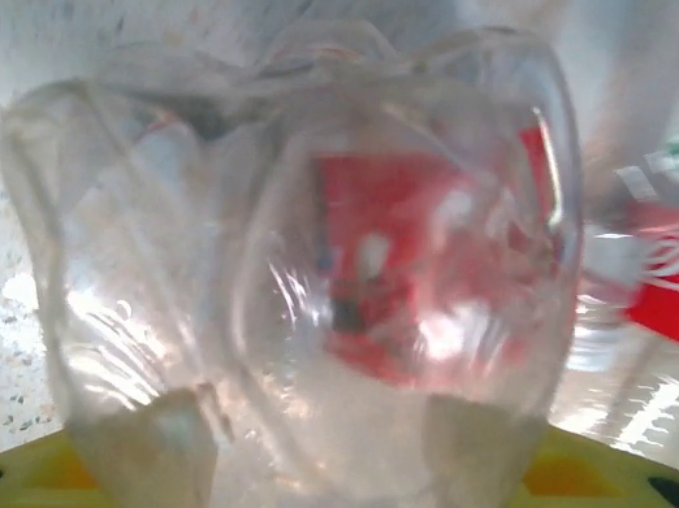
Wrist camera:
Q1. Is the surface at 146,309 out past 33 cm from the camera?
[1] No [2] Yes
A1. 1

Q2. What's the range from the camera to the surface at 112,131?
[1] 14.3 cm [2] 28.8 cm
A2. 1

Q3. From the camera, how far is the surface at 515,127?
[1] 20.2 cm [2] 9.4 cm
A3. 1

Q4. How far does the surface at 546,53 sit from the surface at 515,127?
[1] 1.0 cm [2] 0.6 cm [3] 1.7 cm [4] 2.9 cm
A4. 4

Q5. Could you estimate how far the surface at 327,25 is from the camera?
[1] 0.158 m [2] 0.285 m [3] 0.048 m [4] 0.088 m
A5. 1

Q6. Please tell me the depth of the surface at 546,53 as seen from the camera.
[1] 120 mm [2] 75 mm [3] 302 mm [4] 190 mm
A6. 4

